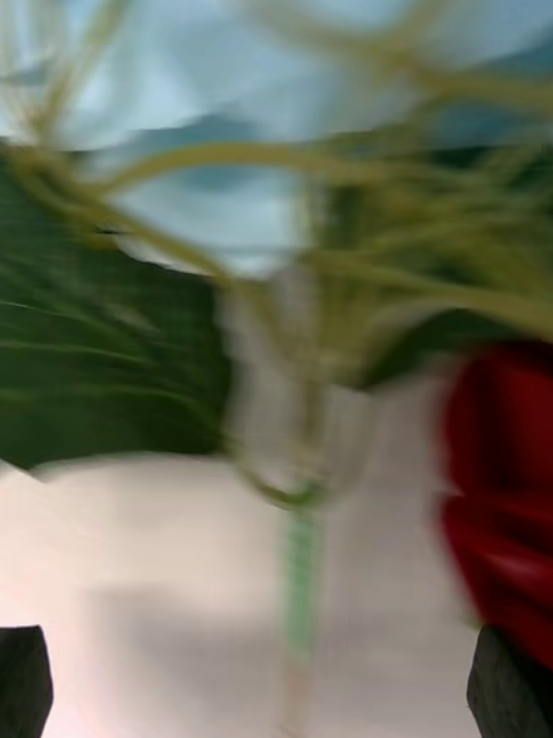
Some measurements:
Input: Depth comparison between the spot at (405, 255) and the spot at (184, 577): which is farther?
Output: That's the spot at (184, 577).
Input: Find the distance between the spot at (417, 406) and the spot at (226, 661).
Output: Somewhere around 8.6 centimetres.
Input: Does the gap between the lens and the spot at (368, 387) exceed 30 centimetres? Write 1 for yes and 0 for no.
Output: 0
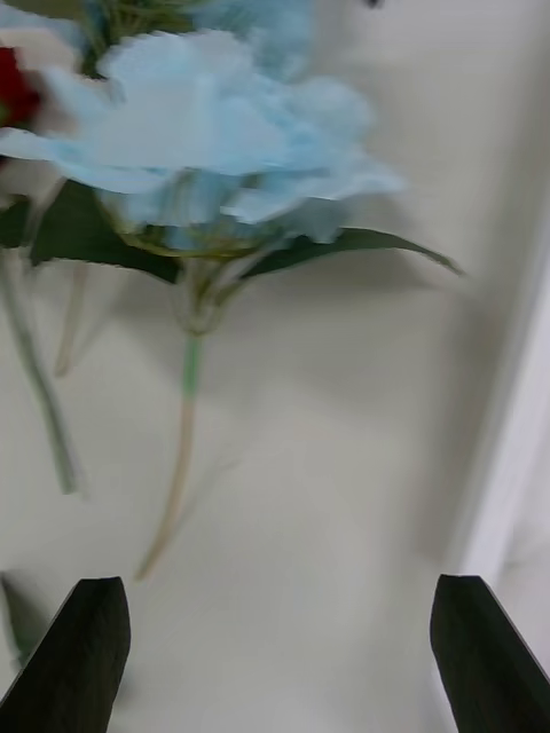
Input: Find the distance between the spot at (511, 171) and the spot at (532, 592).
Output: Somewhere around 18.8 centimetres.
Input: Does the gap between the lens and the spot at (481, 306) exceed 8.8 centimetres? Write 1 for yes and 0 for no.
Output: 1
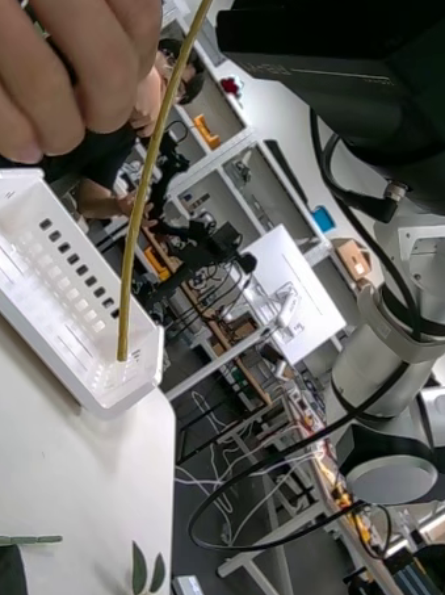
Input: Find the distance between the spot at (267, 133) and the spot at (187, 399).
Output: Somewhere around 316.1 centimetres.
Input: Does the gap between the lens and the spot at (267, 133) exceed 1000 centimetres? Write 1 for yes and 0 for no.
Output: 0
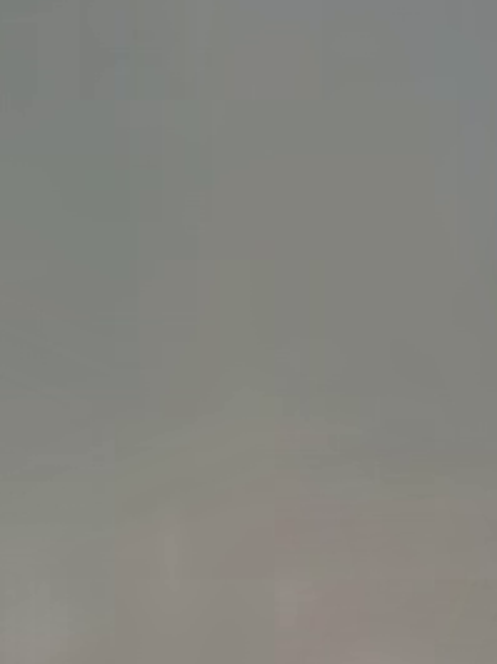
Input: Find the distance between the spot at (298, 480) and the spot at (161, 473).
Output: Somewhere around 4.1 centimetres.
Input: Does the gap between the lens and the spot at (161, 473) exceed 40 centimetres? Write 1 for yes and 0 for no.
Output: 0
